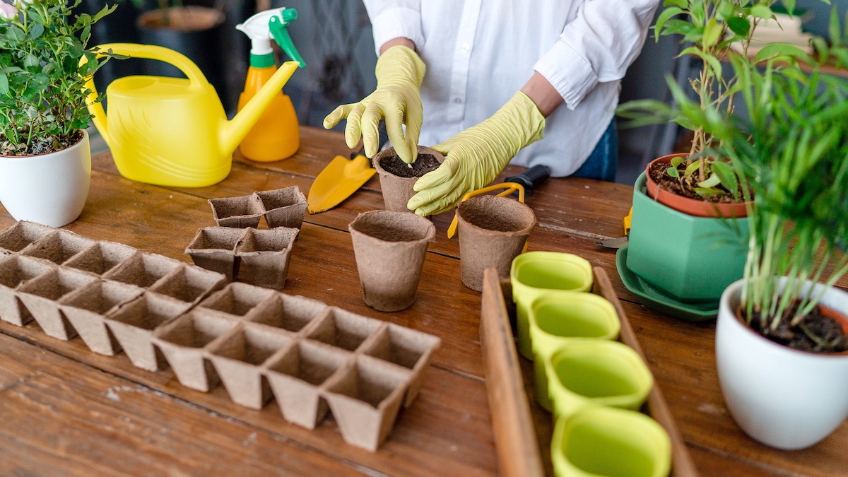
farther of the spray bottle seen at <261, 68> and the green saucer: the spray bottle
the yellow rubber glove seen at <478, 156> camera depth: 103.2 centimetres
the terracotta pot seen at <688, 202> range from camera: 79.1 centimetres
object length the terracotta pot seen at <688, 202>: 10.4 centimetres
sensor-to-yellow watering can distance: 105.3 centimetres
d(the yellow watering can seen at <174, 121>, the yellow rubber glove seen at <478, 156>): 39.0 centimetres
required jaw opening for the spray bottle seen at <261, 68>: 9.2 centimetres
